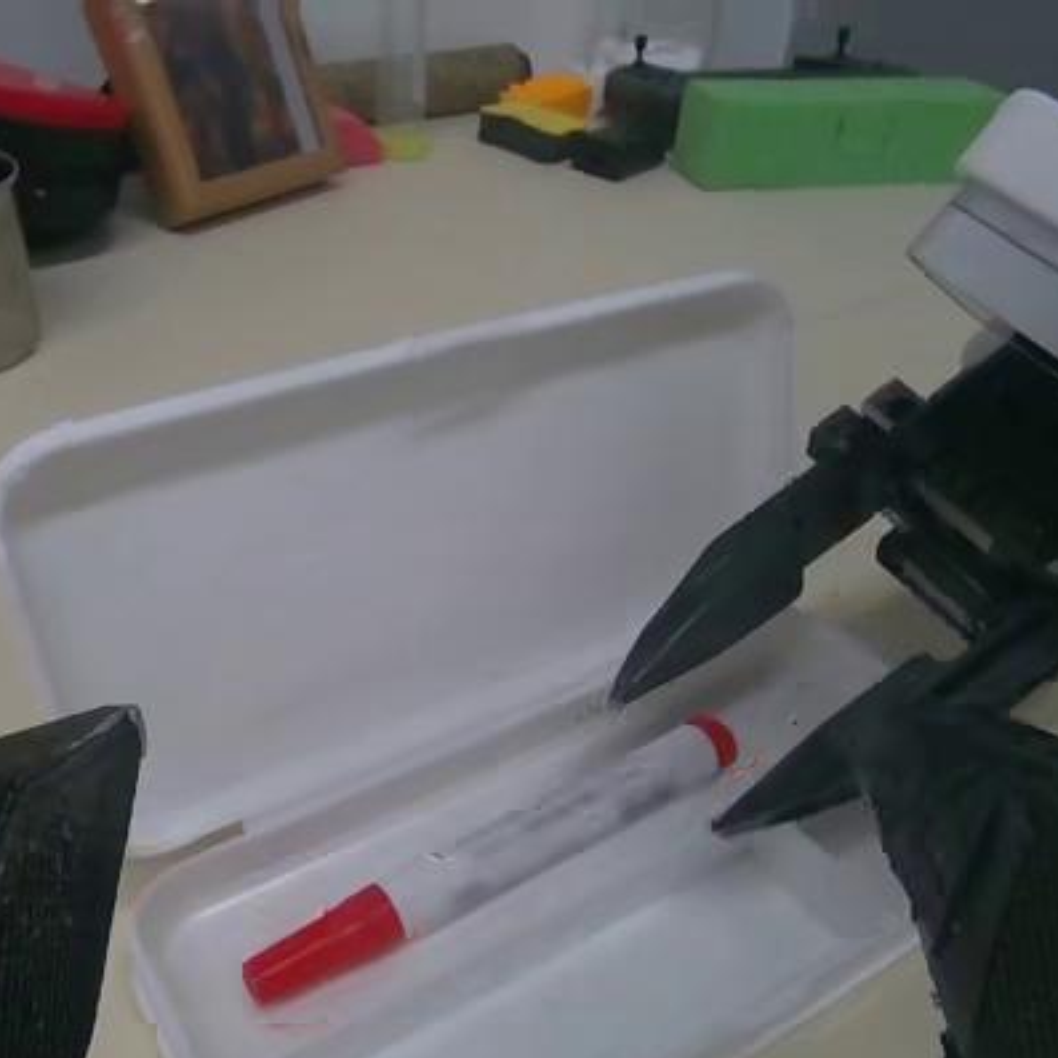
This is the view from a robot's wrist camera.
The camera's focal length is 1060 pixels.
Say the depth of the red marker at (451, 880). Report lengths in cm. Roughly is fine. 26
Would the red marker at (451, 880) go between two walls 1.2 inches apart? yes
